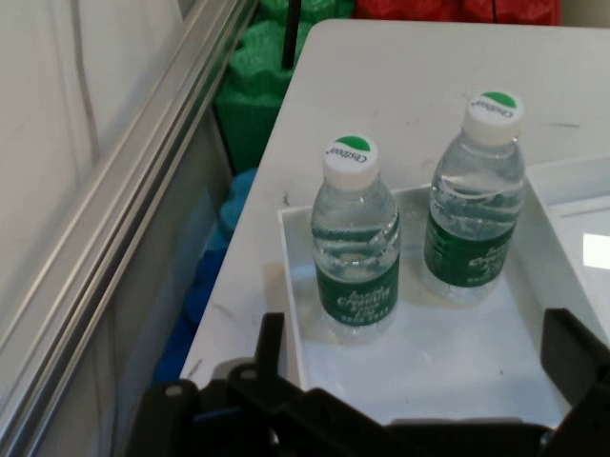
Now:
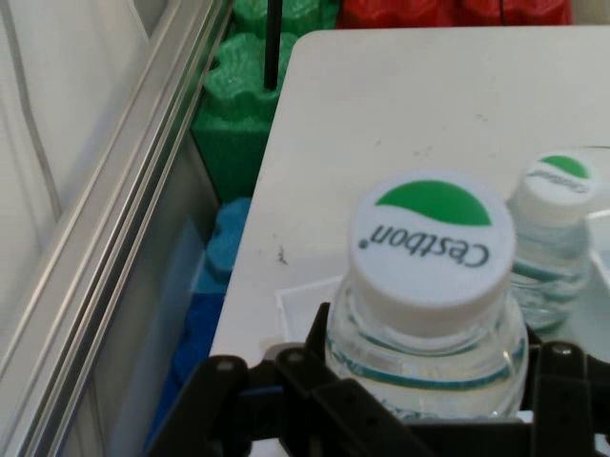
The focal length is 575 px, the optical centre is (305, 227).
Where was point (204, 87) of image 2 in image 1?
[229, 64]
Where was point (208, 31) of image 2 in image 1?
[236, 17]
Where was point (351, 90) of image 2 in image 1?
[356, 70]
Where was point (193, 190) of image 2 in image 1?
[210, 163]
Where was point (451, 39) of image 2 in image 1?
[447, 32]
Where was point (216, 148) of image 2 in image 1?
[235, 120]
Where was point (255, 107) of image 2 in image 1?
[273, 84]
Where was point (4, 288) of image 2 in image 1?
[47, 214]
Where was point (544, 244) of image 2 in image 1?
[483, 162]
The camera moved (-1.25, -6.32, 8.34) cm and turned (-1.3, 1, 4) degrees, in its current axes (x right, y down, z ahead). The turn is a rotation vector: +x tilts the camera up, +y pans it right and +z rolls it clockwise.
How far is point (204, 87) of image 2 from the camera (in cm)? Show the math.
Match in image 1: (229, 64)
Lens distortion: small
Without the rotation = (229, 64) rotated by (1.3, -1, -4) degrees = (206, 55)
Disparity in y = 55 - 87 = -32 px
Pixels from centre = 55 - 227 = -172 px
Depth = (focal length * move down - pixels from centre * move ahead) / disparity = (575 * (-6.32) - (-172) * 8.34) / (-32) = (-3634 - (-1434.48)) / (-32) = -2199.52 / (-32) = 68.7 cm
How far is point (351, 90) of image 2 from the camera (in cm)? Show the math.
Match in image 1: (356, 70)
Lens distortion: small
Without the rotation = (356, 70) rotated by (1.3, -1, -4) degrees = (335, 53)
Disparity in y = 53 - 90 = -37 px
Pixels from centre = 53 - 227 = -174 px
Depth = (focal length * move down - pixels from centre * move ahead) / disparity = (575 * (-6.32) - (-174) * 8.34) / (-37) = (-3634 - (-1451.16)) / (-37) = -2182.84 / (-37) = 59.0 cm
